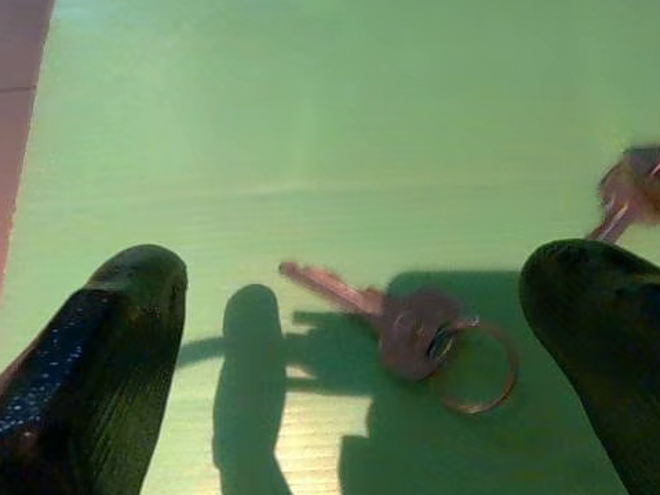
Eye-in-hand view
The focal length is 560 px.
Need depth of the key at [403, 319] from the camera. (in cm) Return JSON.
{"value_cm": 14.1}
Which is nearer in depth, the surface at [648, 388] or the surface at [214, 491]? Return JSON.
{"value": "surface at [648, 388]"}
How far into the scene is the surface at [466, 8], counting from the camera? (in cm) Return JSON.
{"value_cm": 18.3}
